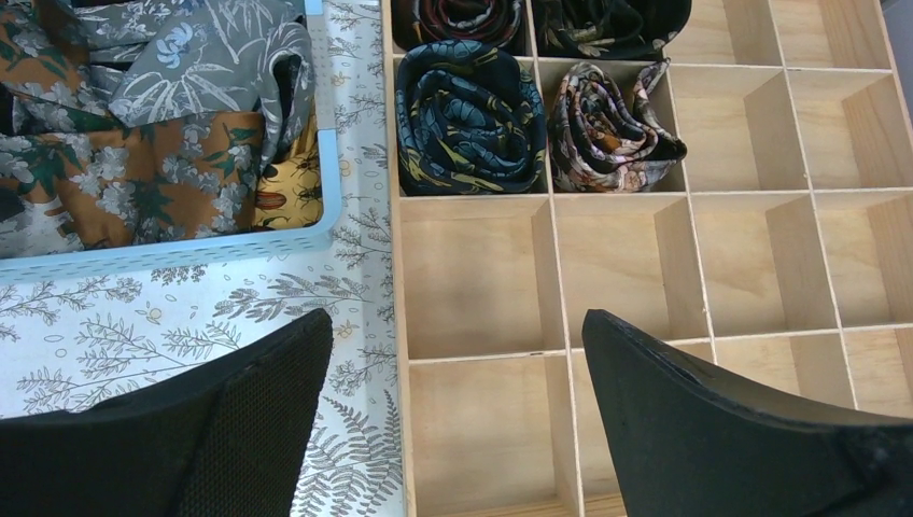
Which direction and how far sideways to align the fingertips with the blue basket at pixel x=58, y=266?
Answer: Left 22.7 cm
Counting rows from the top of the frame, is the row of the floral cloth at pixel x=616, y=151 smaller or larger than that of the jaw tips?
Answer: Smaller
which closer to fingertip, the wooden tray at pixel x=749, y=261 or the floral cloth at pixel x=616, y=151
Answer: The floral cloth
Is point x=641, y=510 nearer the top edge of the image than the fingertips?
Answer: No
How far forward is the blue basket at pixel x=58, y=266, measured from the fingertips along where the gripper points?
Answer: About 8.4 cm
